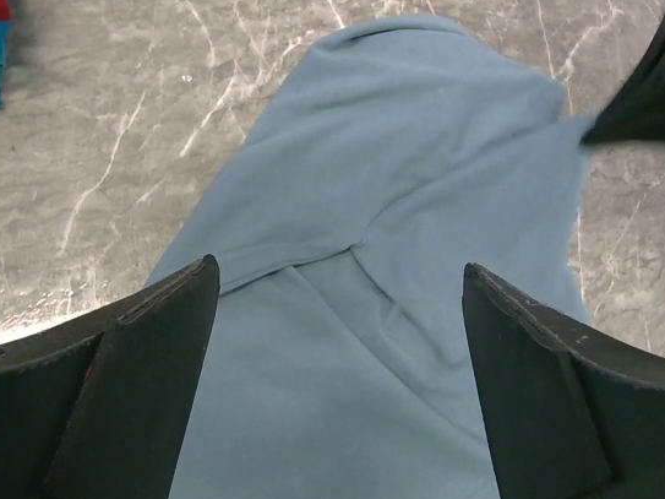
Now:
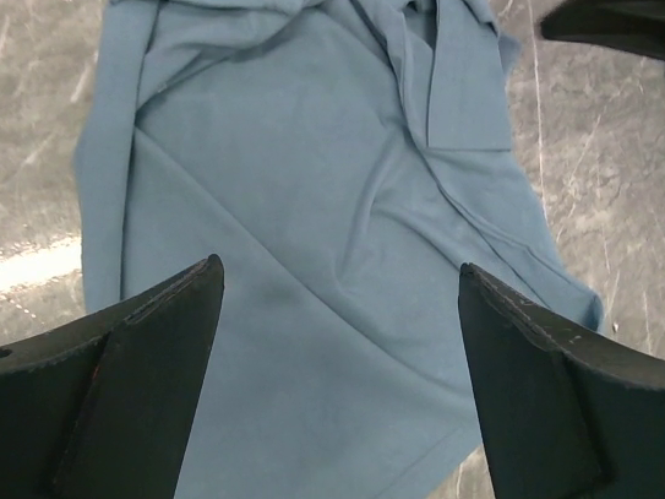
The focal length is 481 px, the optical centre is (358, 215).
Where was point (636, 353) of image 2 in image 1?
on the gripper
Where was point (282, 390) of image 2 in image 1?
[323, 420]
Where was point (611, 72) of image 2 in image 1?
[651, 163]
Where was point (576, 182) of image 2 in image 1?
[615, 260]
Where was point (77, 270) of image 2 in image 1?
hidden
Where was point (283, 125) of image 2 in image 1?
[344, 188]
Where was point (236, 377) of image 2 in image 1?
[284, 401]
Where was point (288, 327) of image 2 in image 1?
[333, 363]
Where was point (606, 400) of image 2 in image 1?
on the gripper
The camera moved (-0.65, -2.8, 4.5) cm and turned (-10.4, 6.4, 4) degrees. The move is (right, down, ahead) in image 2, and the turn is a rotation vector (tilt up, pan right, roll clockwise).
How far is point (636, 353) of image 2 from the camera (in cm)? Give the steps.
In image 1: it moves with the camera, so can't triangulate
Estimated depth ≈ 8.2 cm
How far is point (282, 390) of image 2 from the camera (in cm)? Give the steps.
In image 1: (323, 420)
Lens distortion: small
With the camera's turn undone = (323, 420) rotated by (10.4, -6.4, -4) degrees = (283, 329)
Shift in y = 329 - 390 = -61 px
Pixels from centre = 329 - 215 = 114 px
Depth = (focal length × move down - pixels from centre × move ahead) / shift = (481 × (-2.8) - 114 × 4.5) / (-61) = (-1346.8 - 513) / (-61) = -1859.8 / (-61) = 30.5 cm
